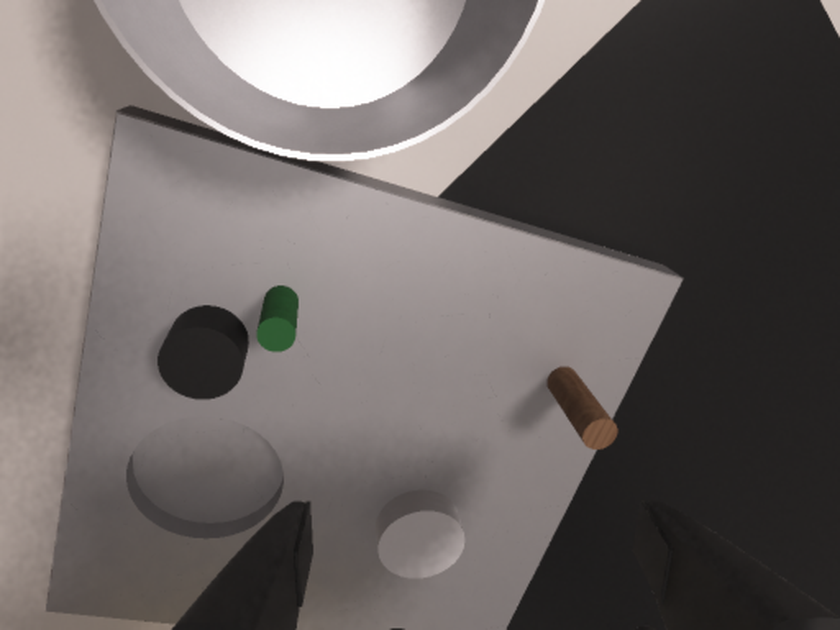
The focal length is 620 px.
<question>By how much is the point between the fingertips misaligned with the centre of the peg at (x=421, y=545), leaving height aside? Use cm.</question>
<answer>About 5.2 cm</answer>
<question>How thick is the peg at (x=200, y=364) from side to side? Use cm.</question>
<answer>About 2.2 cm</answer>
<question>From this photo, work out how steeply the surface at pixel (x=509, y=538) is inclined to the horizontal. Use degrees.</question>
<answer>About 0°</answer>
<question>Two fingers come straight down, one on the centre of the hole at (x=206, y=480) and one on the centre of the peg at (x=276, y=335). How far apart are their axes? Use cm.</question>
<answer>About 6.6 cm</answer>
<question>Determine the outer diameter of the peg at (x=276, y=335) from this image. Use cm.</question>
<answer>About 1.0 cm</answer>
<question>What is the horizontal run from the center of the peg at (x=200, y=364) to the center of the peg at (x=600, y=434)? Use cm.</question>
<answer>About 10.9 cm</answer>
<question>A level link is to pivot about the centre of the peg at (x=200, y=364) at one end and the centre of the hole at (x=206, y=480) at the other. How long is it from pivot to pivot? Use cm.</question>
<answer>About 4.9 cm</answer>
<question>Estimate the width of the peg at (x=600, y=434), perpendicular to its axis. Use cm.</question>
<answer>About 1.0 cm</answer>
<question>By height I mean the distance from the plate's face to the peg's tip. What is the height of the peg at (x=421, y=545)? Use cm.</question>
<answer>About 1.0 cm</answer>
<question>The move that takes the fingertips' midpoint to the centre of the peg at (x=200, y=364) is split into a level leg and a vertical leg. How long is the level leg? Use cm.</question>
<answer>About 6.9 cm</answer>
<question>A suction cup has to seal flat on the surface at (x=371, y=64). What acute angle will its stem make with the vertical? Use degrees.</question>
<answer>About 0°</answer>
